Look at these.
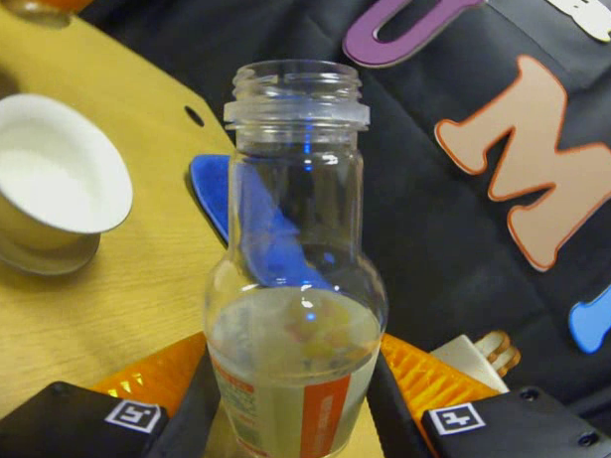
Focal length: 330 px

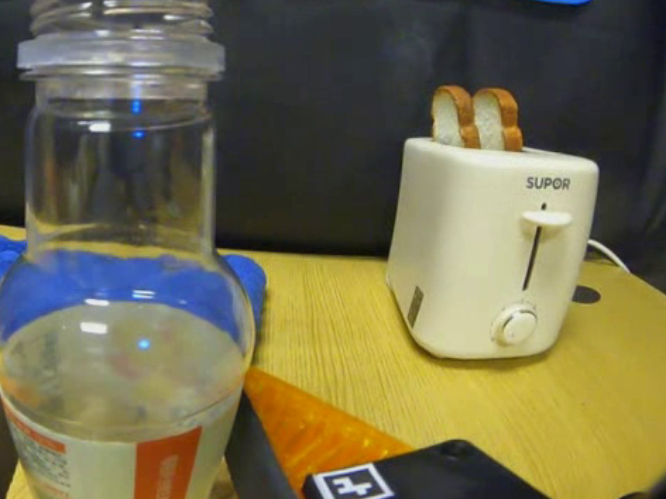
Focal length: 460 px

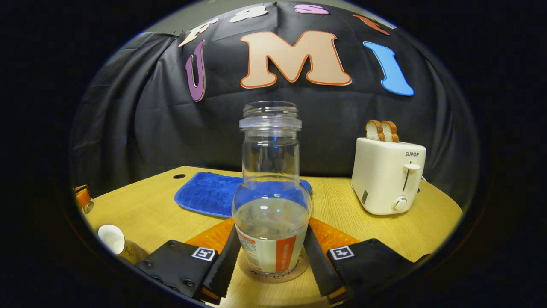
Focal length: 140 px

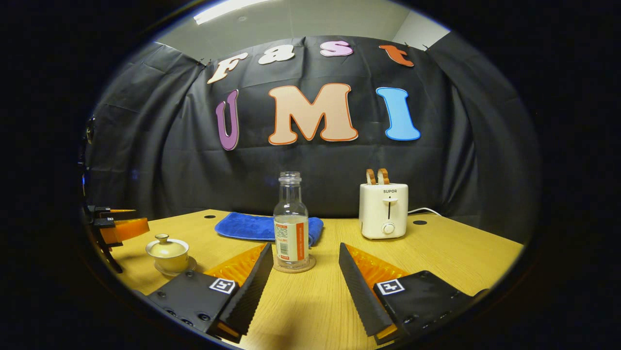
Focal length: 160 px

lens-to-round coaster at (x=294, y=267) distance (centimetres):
24.0
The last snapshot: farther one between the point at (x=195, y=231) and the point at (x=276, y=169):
point at (x=276, y=169)
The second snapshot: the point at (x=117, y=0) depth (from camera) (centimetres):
6.4
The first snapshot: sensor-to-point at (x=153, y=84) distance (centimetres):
51.7
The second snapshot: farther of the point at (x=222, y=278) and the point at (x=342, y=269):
point at (x=342, y=269)
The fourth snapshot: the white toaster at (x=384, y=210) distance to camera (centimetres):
35.1
